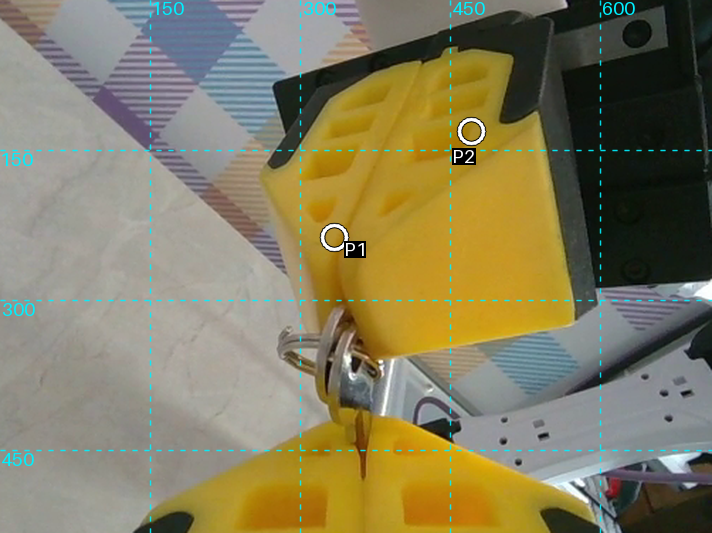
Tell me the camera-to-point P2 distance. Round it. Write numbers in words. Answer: Eight centimetres
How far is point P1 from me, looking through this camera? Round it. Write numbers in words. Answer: Eight centimetres
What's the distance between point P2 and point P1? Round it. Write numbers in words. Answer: Three centimetres
